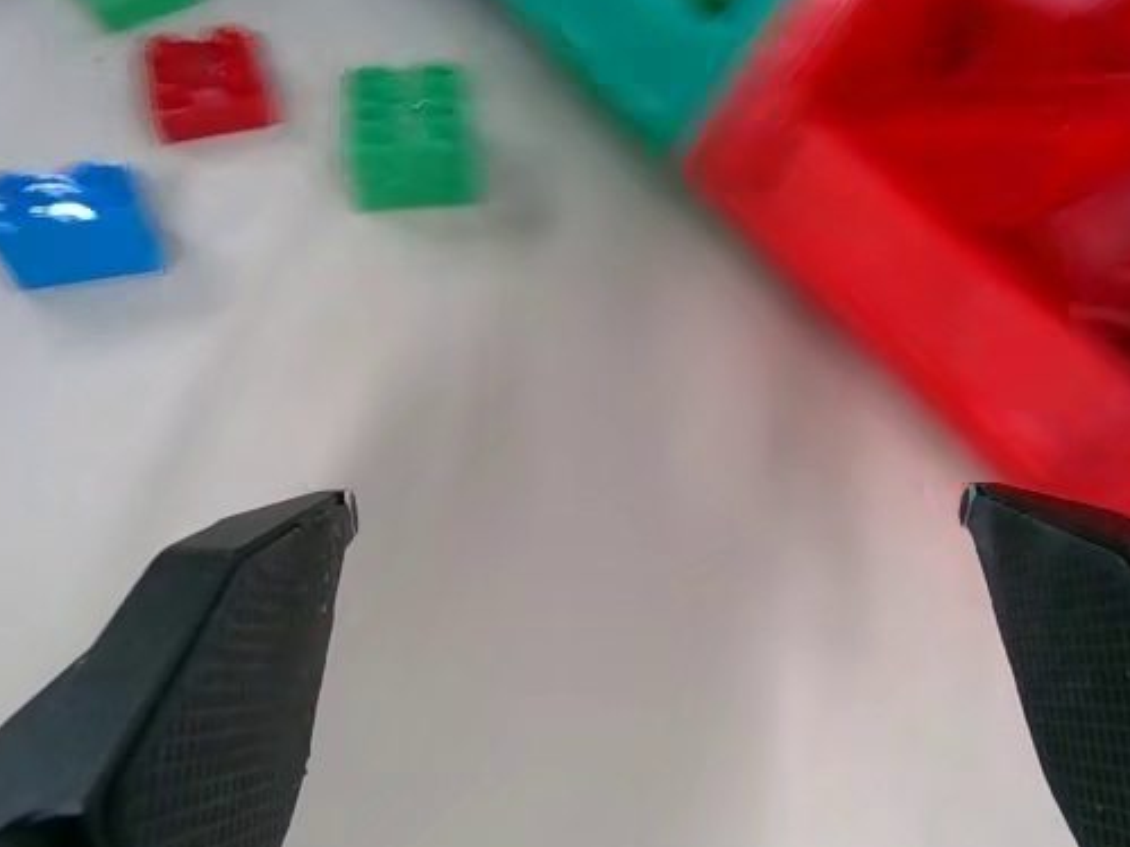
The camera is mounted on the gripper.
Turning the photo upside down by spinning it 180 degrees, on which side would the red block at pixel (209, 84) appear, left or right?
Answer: right
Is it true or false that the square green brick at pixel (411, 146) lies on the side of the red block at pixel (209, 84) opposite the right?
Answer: false
